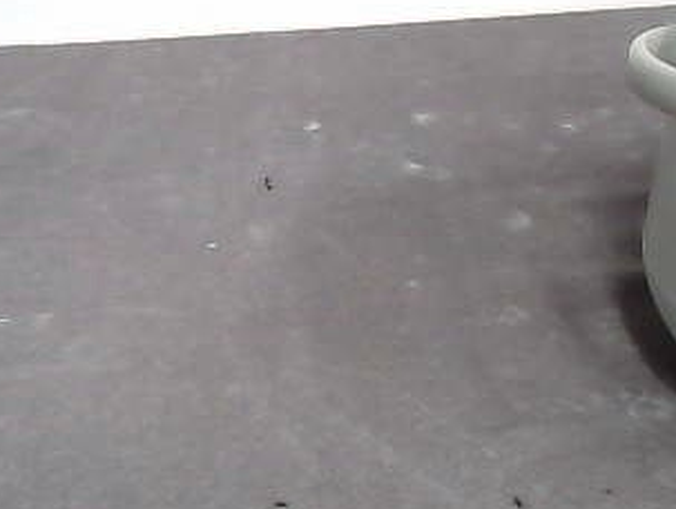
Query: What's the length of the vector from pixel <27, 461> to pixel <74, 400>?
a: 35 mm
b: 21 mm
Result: a
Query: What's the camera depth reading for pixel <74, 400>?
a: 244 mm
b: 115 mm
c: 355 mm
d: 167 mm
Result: c
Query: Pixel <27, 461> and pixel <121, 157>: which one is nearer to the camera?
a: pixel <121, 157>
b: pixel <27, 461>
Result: b
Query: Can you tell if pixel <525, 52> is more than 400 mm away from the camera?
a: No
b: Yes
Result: b
